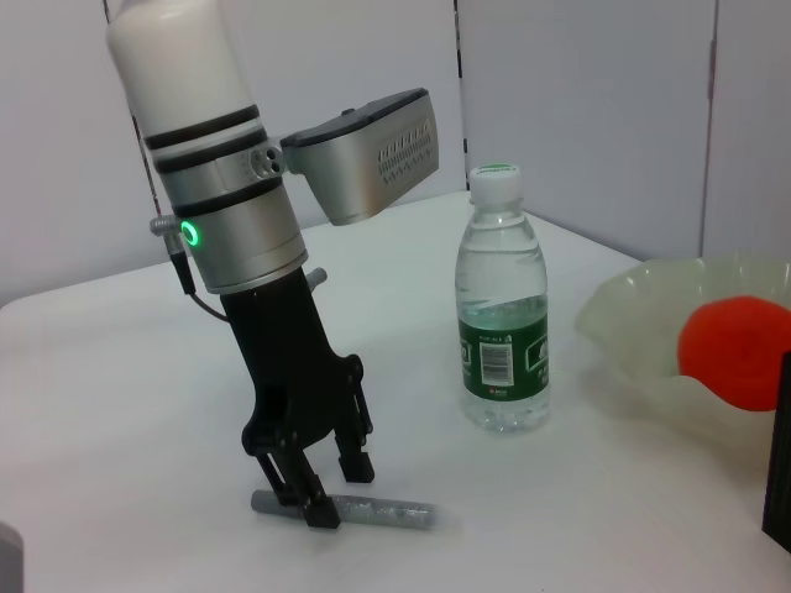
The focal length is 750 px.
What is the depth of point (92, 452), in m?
0.545
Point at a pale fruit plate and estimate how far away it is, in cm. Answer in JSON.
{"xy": [630, 324], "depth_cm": 57.2}
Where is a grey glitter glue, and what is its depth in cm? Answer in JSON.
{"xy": [392, 512], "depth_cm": 43.7}
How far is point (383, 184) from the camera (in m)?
0.365
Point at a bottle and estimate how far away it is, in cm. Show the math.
Location: (501, 324)
Endpoints: (495, 165), (507, 431)
Apparent size = √((507 - 495)² + (431 - 165)²) = 266 px
Real size ≈ 18.0 cm
Distance = focal length · real size / apparent size = 750 · 18.0 / 266 = 50.8 cm
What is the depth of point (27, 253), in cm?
83.9
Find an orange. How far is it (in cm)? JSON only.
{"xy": [742, 350], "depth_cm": 48.3}
